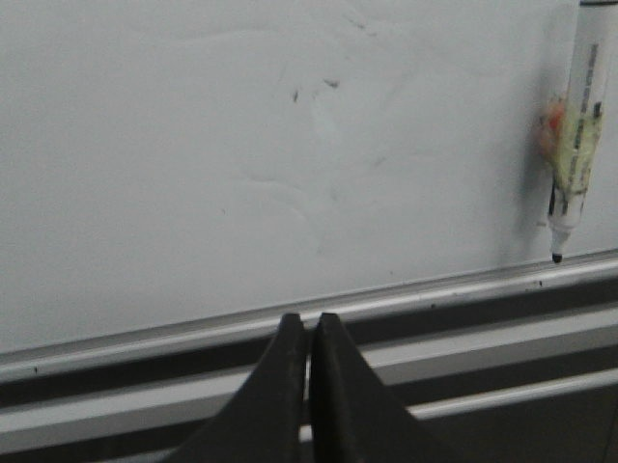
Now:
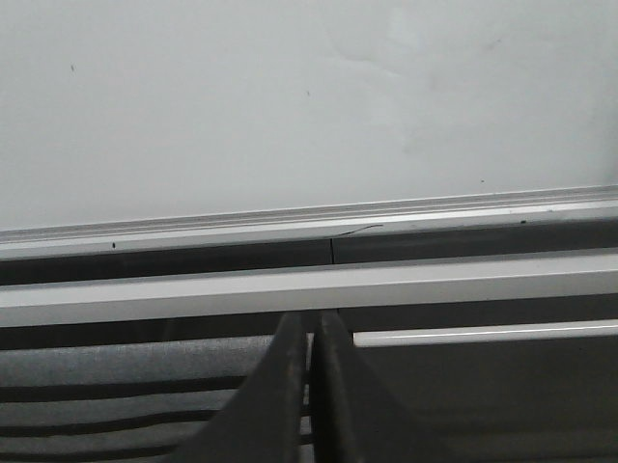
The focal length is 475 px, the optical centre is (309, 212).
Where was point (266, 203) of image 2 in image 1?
[193, 312]
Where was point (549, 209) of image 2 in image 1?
[454, 292]
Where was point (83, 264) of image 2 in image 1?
[9, 392]
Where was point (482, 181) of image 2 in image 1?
[391, 273]
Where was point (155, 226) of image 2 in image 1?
[83, 346]
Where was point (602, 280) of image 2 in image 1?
[512, 350]
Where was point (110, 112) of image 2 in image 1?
[32, 243]
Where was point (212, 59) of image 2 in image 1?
[130, 189]
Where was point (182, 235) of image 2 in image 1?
[111, 353]
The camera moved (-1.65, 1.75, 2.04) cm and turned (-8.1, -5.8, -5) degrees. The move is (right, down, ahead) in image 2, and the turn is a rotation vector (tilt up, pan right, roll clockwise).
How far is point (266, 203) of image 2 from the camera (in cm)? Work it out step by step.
In image 1: (193, 312)
Lens distortion: small
With the camera's turn undone = (193, 312) rotated by (8.1, 5.8, 5) degrees = (239, 234)
Parallax in y = 234 - 203 = 31 px
Pixels from centre = 234 - 212 = 22 px
Depth = (focal length * move down - pixels from centre * move ahead) / parallax = (475 * 1.75 - 22 * 2.04) / 31 = (831.25 - 44.88) / 31 = 786.37 / 31 = 25.4 cm
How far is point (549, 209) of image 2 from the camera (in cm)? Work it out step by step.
In image 1: (454, 292)
Lens distortion: small
With the camera's turn undone = (454, 292) rotated by (8.1, 5.8, 5) degrees = (501, 240)
Parallax in x = 501 - 549 = -48 px
Pixels from centre = 501 - 309 = 192 px
Depth = (focal length * move right - pixels from centre * move ahead) / parallax = (475 * (-1.65) - 192 * 2.04) / (-48) = (-783.75 - 391.68) / (-48) = -1175.43 / (-48) = 24.5 cm
